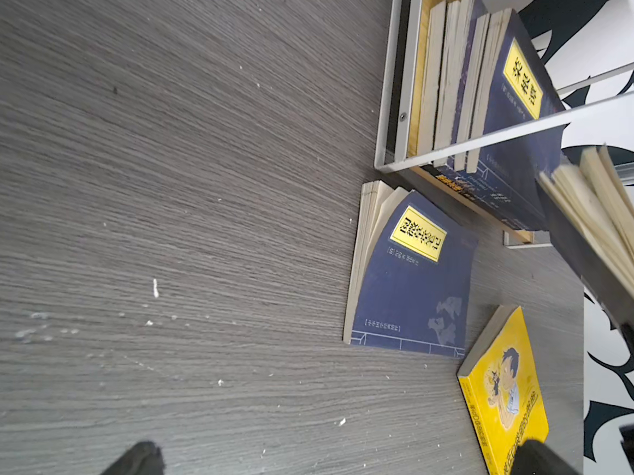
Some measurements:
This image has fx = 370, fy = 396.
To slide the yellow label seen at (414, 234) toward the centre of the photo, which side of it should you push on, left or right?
right
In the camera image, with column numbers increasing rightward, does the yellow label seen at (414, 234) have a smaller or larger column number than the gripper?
larger
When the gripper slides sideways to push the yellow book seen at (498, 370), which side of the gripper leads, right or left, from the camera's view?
right
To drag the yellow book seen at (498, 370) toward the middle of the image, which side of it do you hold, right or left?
left
